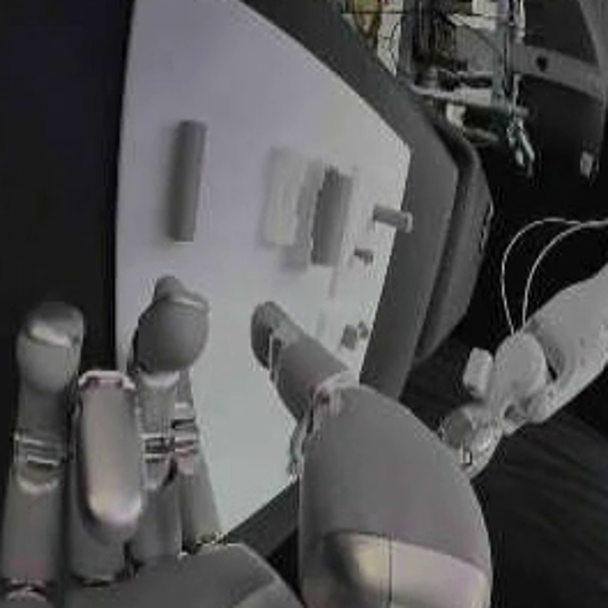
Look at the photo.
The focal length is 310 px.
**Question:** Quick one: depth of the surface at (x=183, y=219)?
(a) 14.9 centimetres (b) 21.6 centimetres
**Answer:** a

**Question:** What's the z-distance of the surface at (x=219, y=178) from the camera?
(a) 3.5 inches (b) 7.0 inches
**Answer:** b

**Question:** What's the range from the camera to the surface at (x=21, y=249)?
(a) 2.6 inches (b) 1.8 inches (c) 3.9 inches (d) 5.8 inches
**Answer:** c

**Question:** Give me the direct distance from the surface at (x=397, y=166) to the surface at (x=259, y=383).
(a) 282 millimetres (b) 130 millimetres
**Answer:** a

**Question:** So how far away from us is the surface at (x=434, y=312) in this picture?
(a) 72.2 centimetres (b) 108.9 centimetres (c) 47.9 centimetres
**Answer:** b

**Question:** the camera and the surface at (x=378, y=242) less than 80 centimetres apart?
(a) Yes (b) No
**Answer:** a

